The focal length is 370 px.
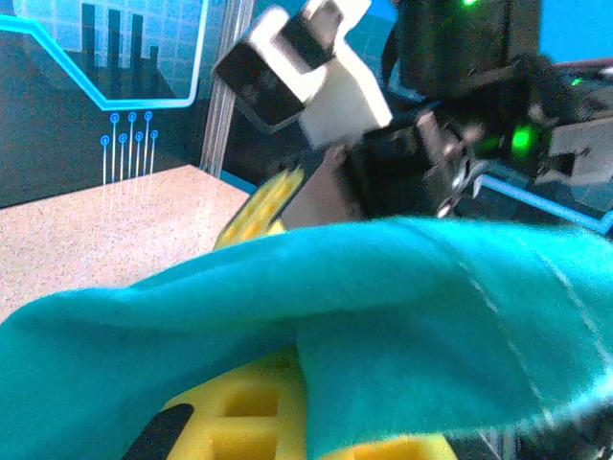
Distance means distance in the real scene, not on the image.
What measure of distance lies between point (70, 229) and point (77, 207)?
0.222 feet

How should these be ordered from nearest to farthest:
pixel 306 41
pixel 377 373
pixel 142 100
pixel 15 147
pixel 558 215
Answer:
pixel 377 373, pixel 306 41, pixel 15 147, pixel 558 215, pixel 142 100

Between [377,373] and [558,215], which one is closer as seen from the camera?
[377,373]

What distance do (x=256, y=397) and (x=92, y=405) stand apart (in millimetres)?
38

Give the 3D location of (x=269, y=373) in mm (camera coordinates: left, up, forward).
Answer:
(7, -29, 74)

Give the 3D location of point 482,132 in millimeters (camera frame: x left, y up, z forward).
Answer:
(-100, 55, 211)

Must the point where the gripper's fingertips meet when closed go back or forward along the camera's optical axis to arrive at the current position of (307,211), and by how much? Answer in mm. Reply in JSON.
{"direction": "forward", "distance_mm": 52}

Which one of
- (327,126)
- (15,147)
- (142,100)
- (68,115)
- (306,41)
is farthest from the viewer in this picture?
(142,100)

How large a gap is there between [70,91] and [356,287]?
663 millimetres

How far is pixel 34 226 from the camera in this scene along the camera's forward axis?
533 mm

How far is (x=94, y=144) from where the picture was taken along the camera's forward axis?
0.639 meters

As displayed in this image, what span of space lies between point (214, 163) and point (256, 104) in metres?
0.772

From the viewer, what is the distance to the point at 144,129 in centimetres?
71.9

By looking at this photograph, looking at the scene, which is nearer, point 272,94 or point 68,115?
point 272,94

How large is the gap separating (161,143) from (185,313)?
2.565 ft

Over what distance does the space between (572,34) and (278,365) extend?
2.280ft

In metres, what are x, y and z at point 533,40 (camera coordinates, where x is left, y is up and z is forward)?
(-0.120, 0.100, 0.195)

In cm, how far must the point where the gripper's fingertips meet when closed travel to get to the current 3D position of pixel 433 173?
9.4

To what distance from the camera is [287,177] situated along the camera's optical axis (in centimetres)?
16.6

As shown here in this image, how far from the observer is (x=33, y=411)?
0.265 feet

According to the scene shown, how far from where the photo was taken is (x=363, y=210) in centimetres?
16.6

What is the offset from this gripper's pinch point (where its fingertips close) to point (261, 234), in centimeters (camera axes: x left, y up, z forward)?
(1.8, 3.2, 4.7)

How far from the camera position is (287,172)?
171mm

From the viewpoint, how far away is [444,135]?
0.195 metres

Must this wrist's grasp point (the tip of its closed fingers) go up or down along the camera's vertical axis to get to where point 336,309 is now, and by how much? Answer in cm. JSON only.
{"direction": "up", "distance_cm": 2.0}

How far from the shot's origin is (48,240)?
0.518 m

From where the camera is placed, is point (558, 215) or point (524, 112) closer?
point (524, 112)
